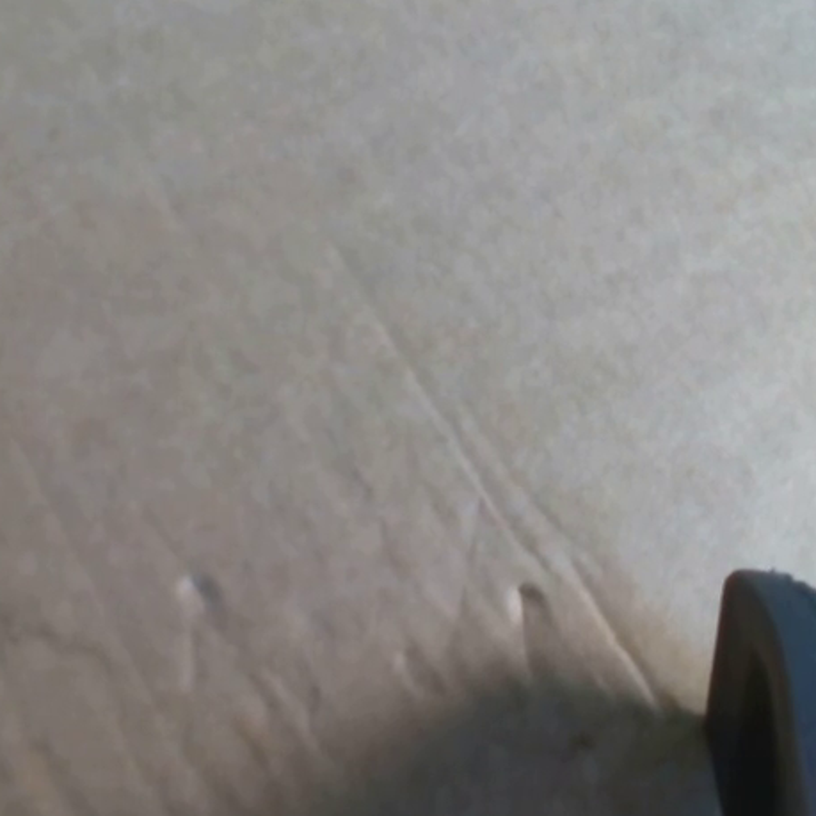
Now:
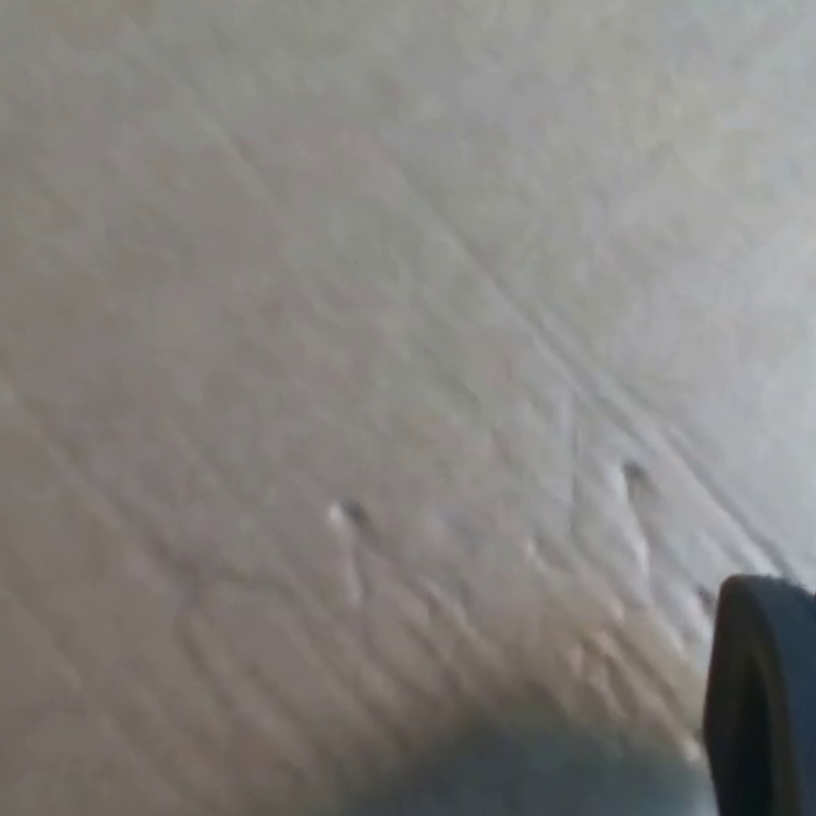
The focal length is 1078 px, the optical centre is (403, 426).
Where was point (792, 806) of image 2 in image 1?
on the gripper
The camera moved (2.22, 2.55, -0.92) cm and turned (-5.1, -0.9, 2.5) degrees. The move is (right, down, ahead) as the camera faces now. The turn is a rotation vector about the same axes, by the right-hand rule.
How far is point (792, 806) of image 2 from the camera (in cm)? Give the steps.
In image 1: it moves with the camera, so can't triangulate
Depth ≈ 7.6 cm
